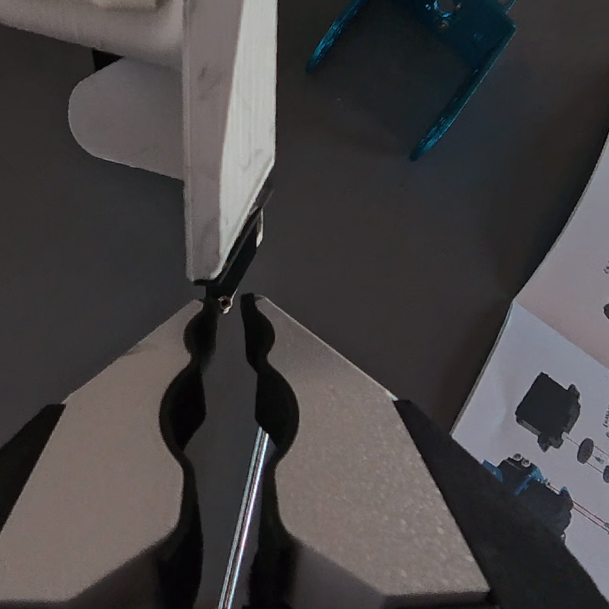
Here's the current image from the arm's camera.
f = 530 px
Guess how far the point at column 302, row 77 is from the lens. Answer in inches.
8.6

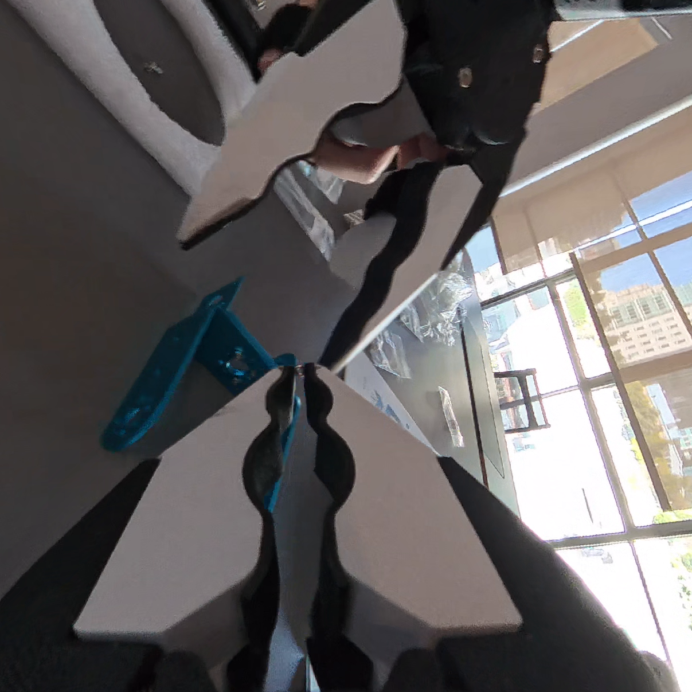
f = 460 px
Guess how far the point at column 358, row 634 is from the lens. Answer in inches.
2.6

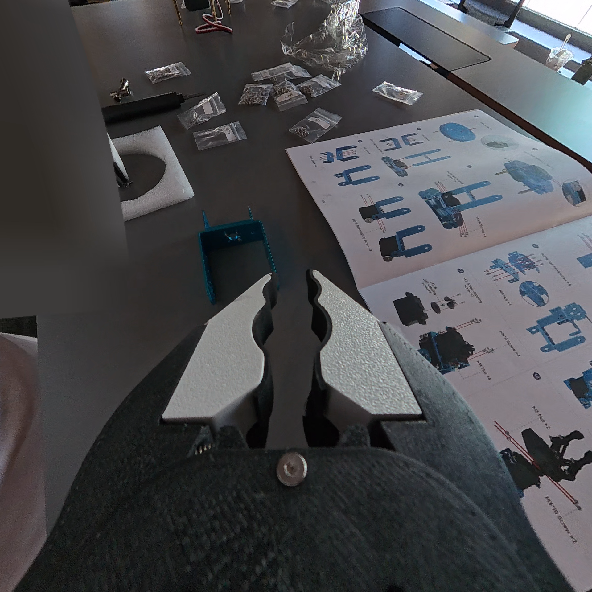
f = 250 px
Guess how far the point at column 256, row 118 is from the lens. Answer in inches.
13.1

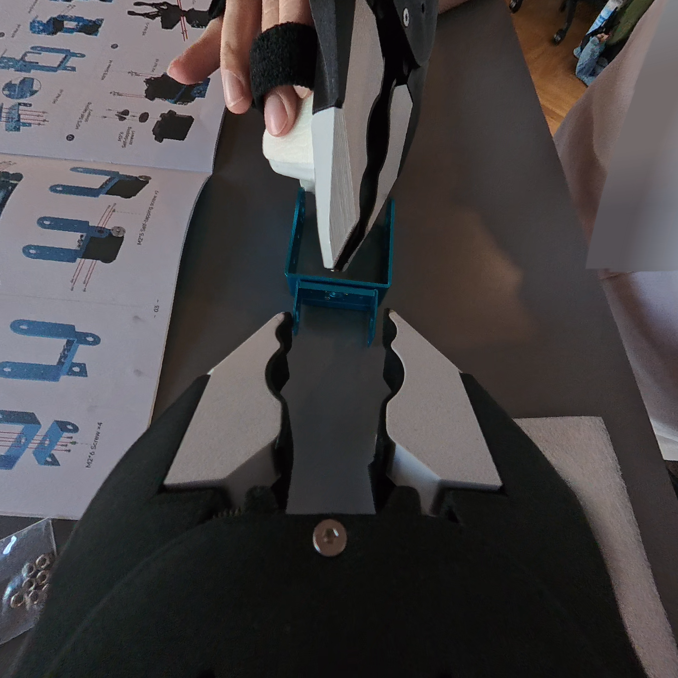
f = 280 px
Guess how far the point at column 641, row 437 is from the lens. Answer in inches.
6.2

